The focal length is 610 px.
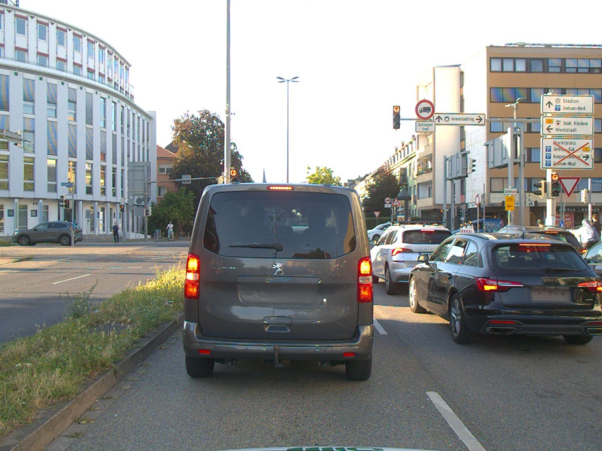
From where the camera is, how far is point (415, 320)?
32.8ft

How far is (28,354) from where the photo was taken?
244 inches

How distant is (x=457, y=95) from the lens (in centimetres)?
6714

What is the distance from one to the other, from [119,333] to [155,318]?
37.6 inches

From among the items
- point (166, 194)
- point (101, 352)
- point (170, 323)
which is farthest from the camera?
point (166, 194)

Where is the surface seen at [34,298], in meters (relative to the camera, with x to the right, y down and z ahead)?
(-5.62, 1.48, 12.83)

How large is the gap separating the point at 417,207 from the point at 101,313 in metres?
66.8

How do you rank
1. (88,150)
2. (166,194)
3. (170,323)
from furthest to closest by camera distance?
(166,194) > (88,150) > (170,323)

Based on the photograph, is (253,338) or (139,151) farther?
(139,151)

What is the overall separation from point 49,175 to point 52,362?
59.9 metres

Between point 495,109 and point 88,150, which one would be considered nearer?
point 495,109

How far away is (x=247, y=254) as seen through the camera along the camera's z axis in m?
5.61

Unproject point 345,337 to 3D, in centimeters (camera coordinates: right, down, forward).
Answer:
(40, 97, 553)

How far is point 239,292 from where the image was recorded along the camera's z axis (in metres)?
5.54

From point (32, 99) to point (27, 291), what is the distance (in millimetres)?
50836

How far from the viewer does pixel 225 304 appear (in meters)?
5.56

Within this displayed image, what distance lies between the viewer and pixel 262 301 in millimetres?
5560

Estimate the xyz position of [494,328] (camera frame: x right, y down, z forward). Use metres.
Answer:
(2.37, 1.20, 7.41)

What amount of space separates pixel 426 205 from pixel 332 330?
65.5 m

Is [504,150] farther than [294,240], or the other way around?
[504,150]

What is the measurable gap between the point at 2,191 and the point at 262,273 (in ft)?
193

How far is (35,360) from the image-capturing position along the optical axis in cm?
596

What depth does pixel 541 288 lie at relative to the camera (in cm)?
729
